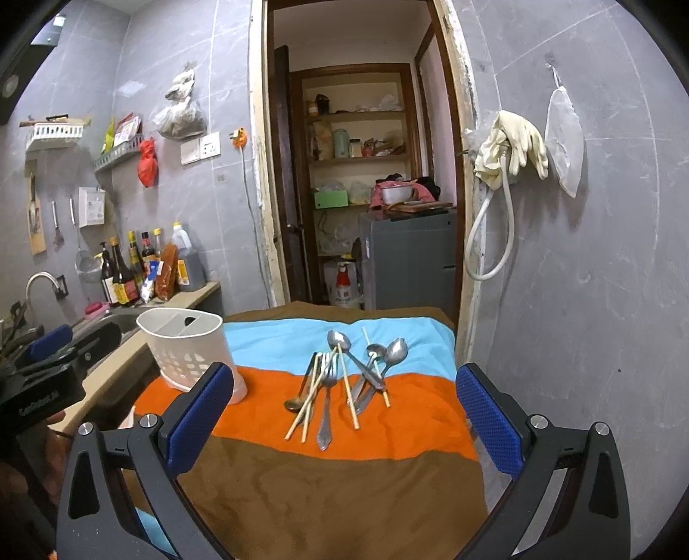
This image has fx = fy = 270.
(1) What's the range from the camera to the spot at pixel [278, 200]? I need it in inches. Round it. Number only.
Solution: 36
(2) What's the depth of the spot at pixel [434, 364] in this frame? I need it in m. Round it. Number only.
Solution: 0.41
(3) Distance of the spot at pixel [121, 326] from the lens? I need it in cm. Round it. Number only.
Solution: 74
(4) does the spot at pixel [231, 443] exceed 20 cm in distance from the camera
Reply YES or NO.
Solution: YES.
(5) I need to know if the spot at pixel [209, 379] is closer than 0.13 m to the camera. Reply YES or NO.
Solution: YES.
